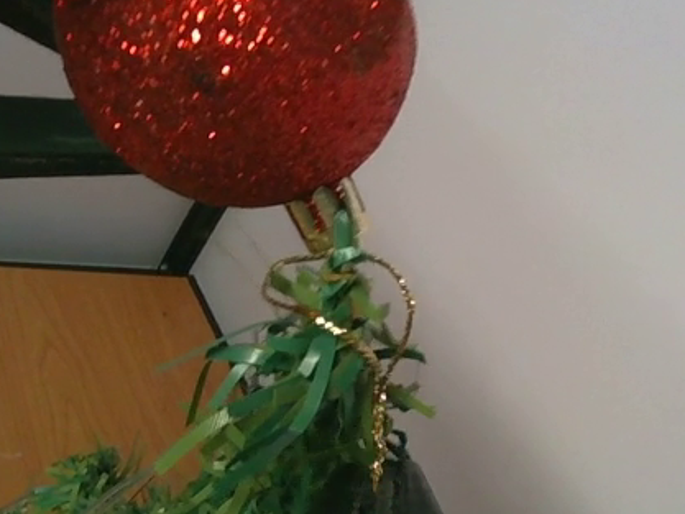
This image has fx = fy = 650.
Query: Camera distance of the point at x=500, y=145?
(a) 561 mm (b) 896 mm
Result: (a) 561 mm
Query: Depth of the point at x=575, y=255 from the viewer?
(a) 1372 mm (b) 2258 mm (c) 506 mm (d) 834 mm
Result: (c) 506 mm
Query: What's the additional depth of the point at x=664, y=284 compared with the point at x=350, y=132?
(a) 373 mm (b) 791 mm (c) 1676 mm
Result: (a) 373 mm
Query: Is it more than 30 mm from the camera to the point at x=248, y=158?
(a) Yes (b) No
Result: (a) Yes
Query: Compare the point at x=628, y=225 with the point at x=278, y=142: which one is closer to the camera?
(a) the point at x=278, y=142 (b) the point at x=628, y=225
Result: (a) the point at x=278, y=142
